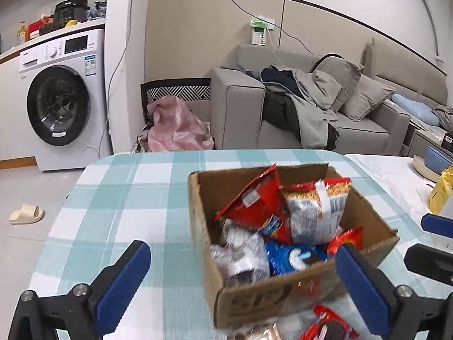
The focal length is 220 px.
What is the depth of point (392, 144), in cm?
170.8
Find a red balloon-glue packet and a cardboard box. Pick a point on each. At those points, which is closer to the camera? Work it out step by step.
Red balloon-glue packet: at (258, 209), depth ≈ 28.8 cm
Cardboard box: at (235, 307), depth ≈ 19.9 cm
Compare the depths: 19.9 < 28.8
Closer to the camera: cardboard box
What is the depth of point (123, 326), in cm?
22.1
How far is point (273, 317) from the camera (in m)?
0.25
